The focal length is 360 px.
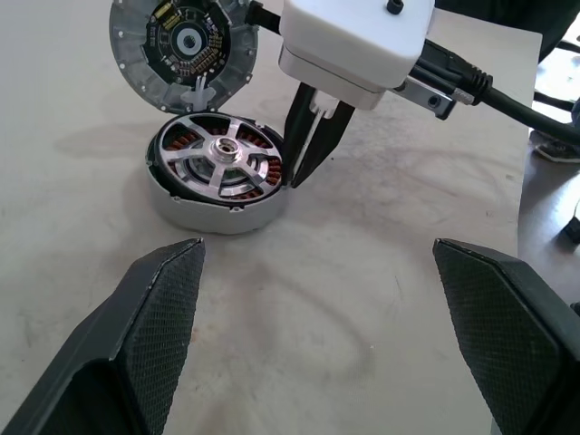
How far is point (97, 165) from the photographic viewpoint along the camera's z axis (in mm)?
252

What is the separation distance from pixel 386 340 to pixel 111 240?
168 mm

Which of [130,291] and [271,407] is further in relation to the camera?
[271,407]

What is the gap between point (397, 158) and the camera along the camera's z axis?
11.62 inches

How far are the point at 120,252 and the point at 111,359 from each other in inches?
6.67

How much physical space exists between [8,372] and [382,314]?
184mm

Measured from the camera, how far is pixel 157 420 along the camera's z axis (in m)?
0.069

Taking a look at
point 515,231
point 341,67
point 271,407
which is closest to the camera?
point 341,67

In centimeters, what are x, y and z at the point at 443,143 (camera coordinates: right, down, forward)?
(13.6, -6.9, 31.7)

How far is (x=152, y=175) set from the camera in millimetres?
203

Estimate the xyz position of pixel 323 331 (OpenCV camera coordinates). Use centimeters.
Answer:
(1.7, 5.8, 18.6)

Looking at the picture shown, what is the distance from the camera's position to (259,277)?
0.670ft

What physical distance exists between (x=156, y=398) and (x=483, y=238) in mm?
240

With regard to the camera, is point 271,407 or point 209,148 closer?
point 271,407

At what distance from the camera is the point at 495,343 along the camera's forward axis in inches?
2.89

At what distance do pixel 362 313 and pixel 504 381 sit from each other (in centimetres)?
12.6

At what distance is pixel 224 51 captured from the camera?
0.215 m

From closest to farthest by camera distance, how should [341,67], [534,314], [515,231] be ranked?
[534,314], [341,67], [515,231]

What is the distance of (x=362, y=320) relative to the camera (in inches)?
7.58

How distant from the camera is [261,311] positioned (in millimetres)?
191

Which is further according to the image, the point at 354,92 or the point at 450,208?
the point at 450,208

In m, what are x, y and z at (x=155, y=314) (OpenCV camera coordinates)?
(-0.026, 0.018, 0.069)
